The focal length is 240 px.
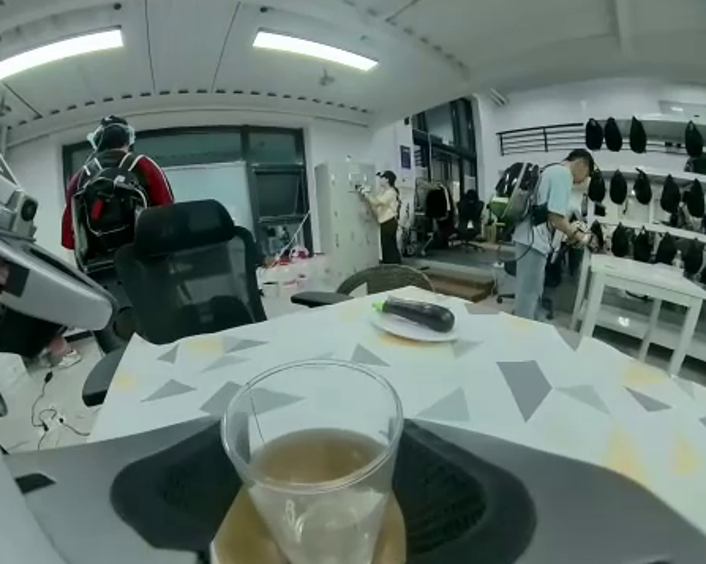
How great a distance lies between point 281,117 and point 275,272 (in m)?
2.386

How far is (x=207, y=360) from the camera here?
1.075ft

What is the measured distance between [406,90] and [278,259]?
3.180m

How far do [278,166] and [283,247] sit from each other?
131.3 centimetres

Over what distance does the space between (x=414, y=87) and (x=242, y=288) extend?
12.332ft

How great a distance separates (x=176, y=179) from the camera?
8.999 feet

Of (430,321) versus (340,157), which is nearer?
(430,321)

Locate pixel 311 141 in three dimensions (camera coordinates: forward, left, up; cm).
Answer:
(350.9, 59.7, 224.2)

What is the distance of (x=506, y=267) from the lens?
253.1 centimetres

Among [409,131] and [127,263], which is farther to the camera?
[409,131]

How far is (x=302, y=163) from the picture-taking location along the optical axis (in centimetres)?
375.5

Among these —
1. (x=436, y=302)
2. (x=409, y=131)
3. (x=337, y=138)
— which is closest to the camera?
(x=436, y=302)

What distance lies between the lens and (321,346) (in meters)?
0.379

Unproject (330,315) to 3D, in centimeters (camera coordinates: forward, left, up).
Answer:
(50.6, 4.7, -7.1)

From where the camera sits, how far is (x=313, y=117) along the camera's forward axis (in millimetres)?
3419

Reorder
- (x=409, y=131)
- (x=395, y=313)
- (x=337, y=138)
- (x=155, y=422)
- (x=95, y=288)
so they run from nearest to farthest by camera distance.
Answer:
(x=95, y=288), (x=155, y=422), (x=395, y=313), (x=337, y=138), (x=409, y=131)

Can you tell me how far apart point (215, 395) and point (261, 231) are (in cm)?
366.5

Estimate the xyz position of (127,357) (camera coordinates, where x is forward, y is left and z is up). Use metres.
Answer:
(0.308, 0.408, -0.133)

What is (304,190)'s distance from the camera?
3.848 metres

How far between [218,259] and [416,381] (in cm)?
79.5

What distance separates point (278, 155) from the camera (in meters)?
3.527

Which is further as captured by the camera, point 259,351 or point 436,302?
point 436,302

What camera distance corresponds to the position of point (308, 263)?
11.613 feet
